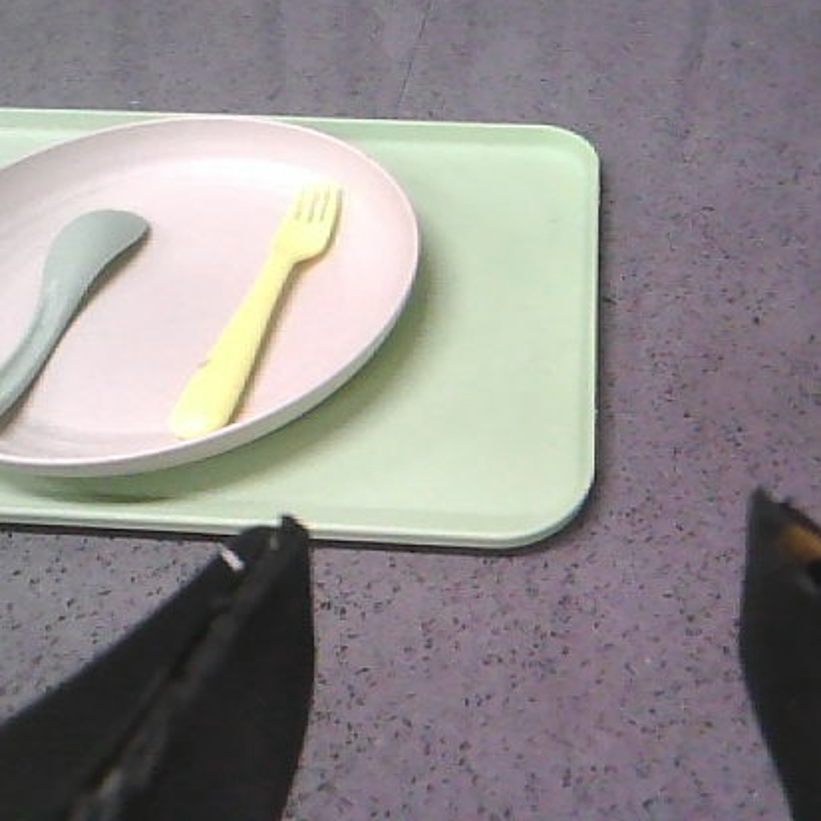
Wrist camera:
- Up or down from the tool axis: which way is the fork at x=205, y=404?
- down
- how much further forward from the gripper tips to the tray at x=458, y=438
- 24.0 cm
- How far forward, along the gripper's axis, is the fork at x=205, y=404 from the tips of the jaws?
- 24.4 cm
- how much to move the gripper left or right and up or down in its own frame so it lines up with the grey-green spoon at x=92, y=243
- left 18.9 cm; down 5.1 cm
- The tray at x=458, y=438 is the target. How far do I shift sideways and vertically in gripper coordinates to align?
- left 2.2 cm; down 10.4 cm
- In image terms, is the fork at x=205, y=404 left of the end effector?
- yes
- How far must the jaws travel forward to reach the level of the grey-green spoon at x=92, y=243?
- 32.6 cm
